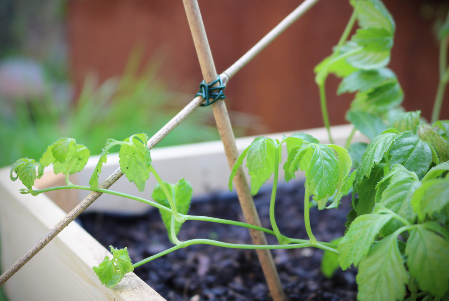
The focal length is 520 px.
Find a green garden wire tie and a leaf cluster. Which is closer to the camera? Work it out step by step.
Green garden wire tie: at (208, 93), depth: about 40.1 cm
Leaf cluster: at (301, 157), depth: about 35.4 cm
Comparison: 35.4 < 40.1
Closer to the camera: leaf cluster
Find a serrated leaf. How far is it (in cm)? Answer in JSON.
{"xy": [322, 173], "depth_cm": 33.0}
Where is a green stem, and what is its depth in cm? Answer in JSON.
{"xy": [169, 211], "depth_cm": 36.1}
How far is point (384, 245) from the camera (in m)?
0.307
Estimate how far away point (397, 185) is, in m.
0.320
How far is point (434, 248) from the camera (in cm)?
29.3
